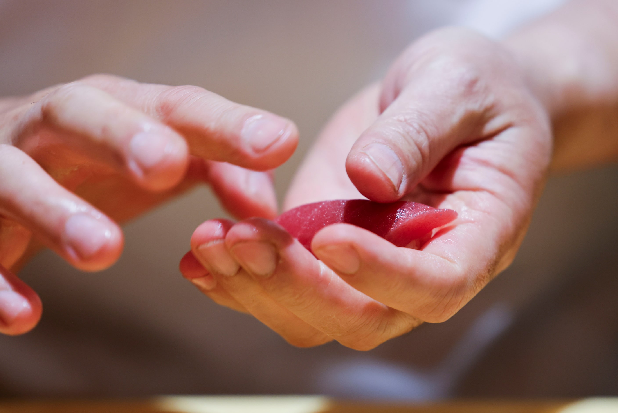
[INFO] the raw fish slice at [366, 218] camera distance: 229 mm.
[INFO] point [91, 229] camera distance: 176 mm.
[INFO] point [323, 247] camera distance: 189 mm.
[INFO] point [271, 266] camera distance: 200 mm.
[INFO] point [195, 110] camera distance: 194 mm.
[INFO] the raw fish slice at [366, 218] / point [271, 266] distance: 45 mm.
